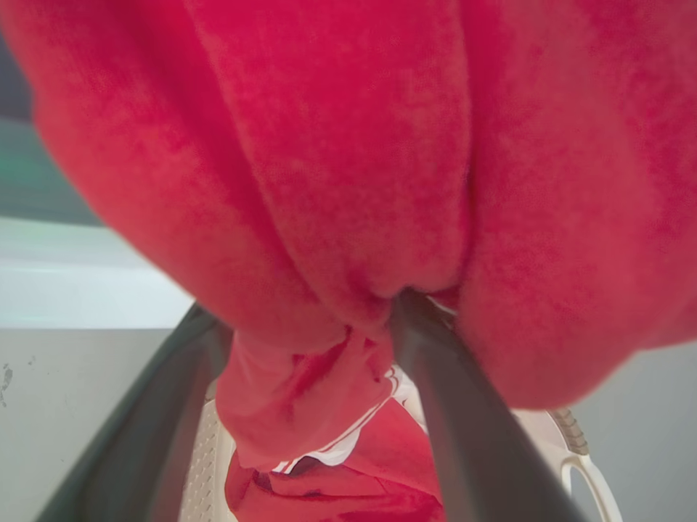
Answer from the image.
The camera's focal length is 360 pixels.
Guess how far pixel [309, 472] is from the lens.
0.313 metres
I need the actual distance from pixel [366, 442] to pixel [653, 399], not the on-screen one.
0.364 metres
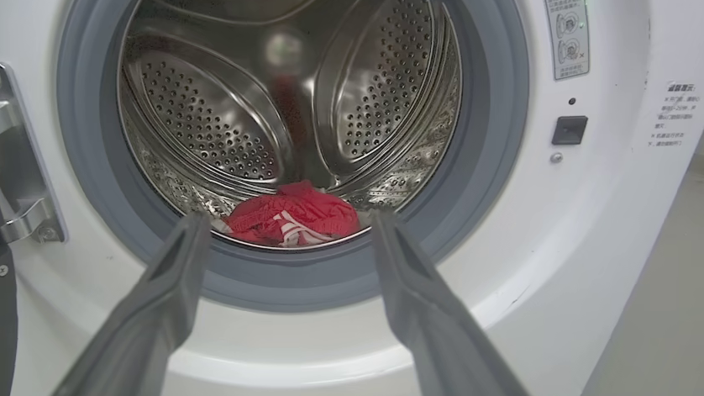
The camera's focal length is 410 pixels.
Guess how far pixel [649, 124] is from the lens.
0.321 metres
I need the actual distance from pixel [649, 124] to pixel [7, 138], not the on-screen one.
0.462 metres
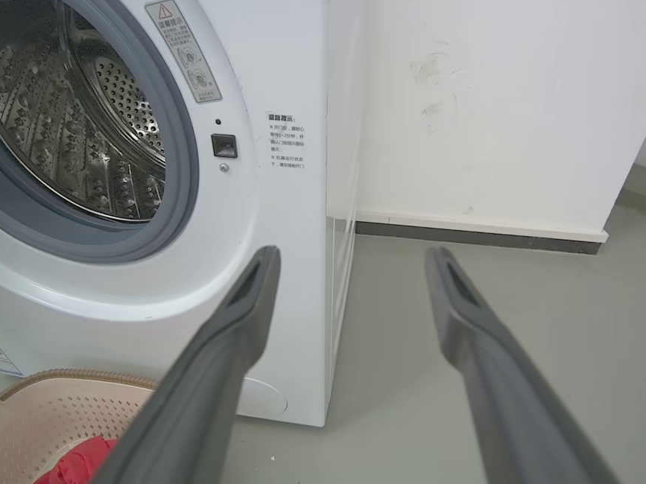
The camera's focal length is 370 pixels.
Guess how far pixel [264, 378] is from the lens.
0.533 metres
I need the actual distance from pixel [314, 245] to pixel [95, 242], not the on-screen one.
0.289 metres
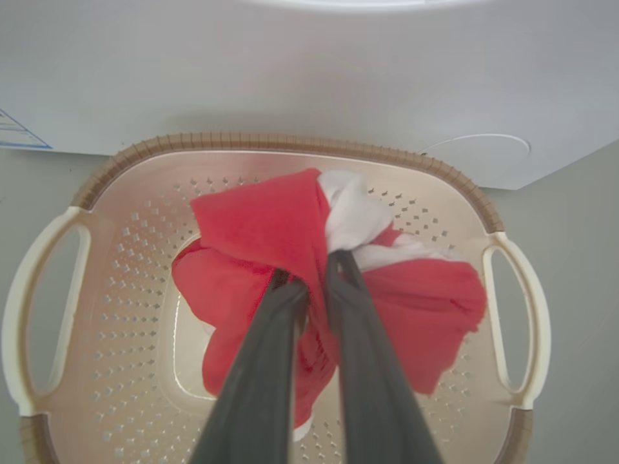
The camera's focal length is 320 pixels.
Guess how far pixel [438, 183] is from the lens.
0.252 metres
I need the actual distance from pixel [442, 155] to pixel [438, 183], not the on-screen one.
0.070 metres
